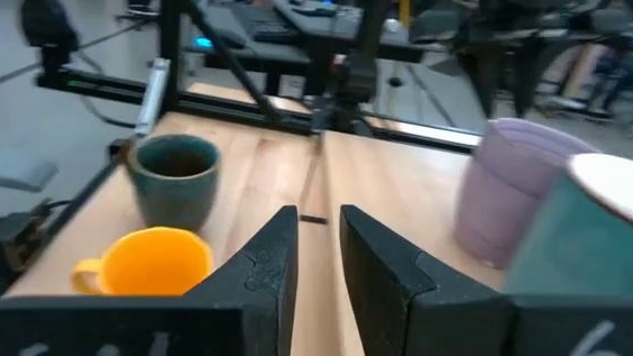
When shrinking the frame from the right edge only, which survives the crop longest, the ribbed lavender mug @ [523, 153] or the blue mug @ [172, 163]?
Answer: the blue mug
Flicking between left and right images of a stereo camera here, which would appear to jump more: the blue mug @ [172, 163] or the ribbed lavender mug @ [523, 153]?
Answer: the ribbed lavender mug
If the blue mug @ [172, 163] started tipping sideways toward the ribbed lavender mug @ [523, 153], which side of the blue mug @ [172, 163], left or right as the camera sees it, would need a brace?
Answer: right
Which of the blue mug @ [172, 163] or the ribbed lavender mug @ [523, 153] could the wrist camera touch with a shorter straight move?
Answer: the ribbed lavender mug
